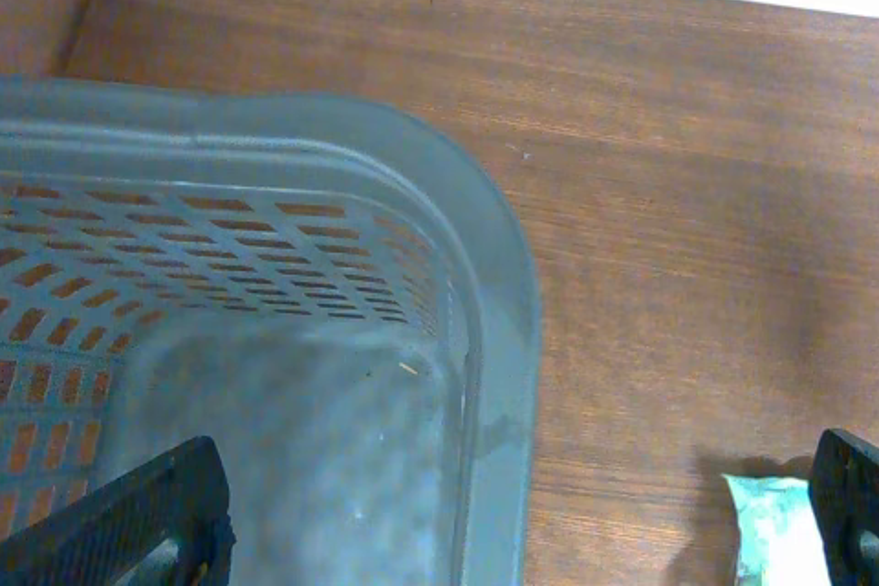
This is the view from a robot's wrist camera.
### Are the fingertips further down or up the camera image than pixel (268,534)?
Up.

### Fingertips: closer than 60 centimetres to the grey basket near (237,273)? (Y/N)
Y.

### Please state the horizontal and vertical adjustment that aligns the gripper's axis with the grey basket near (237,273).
Left: 15.4 centimetres, down: 7.7 centimetres.

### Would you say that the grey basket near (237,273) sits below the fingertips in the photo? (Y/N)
N.

